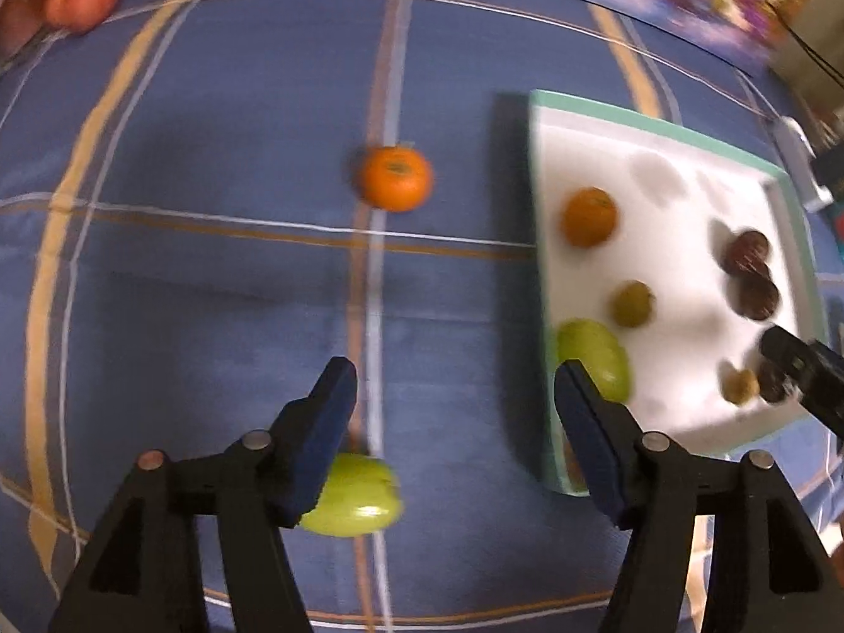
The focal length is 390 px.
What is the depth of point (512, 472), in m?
0.174
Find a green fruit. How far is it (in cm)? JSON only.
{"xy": [359, 501], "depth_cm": 12.8}
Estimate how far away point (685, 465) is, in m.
0.064
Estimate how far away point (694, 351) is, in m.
0.215
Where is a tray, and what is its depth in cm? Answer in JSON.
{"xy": [684, 189], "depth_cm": 25.9}
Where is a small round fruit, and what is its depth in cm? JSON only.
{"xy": [590, 217], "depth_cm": 19.8}
